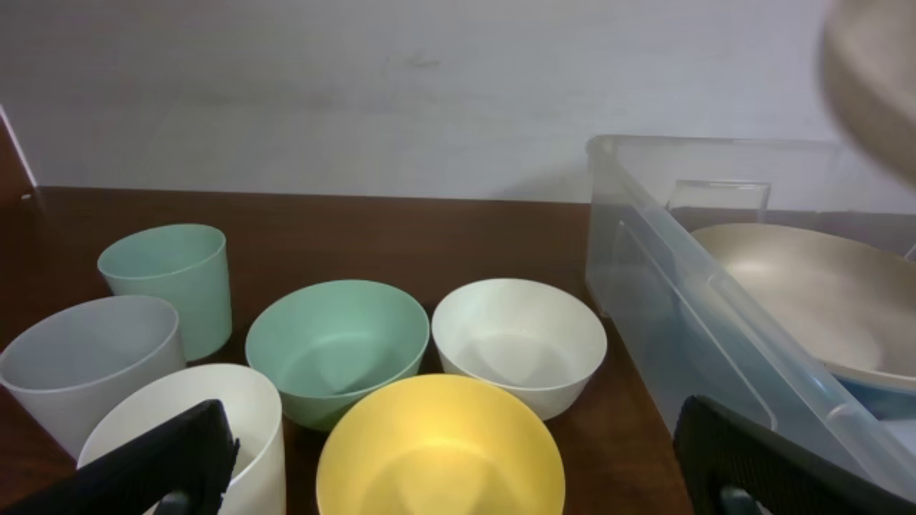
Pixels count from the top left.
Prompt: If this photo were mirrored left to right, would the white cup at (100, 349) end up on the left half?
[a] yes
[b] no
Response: [b] no

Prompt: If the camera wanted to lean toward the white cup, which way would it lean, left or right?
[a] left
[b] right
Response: [a] left

